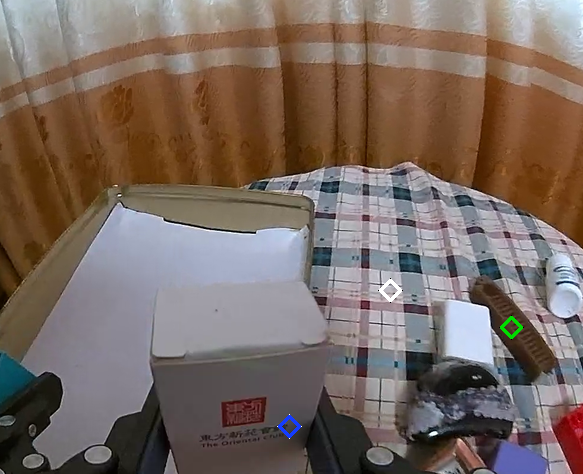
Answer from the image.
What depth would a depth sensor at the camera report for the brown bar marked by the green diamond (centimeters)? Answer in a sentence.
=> Measured from the camera, the brown bar marked by the green diamond is 23.6 cm away.
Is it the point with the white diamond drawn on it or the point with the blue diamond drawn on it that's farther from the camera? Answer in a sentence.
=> In this photo, of the point with the white diamond drawn on it and the point with the blue diamond drawn on it, the more distant one is the point with the white diamond drawn on it.
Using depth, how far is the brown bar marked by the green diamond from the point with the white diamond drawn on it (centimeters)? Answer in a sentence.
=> Measured in 3D, the distance from the brown bar marked by the green diamond to the point with the white diamond drawn on it is 10.5 cm.
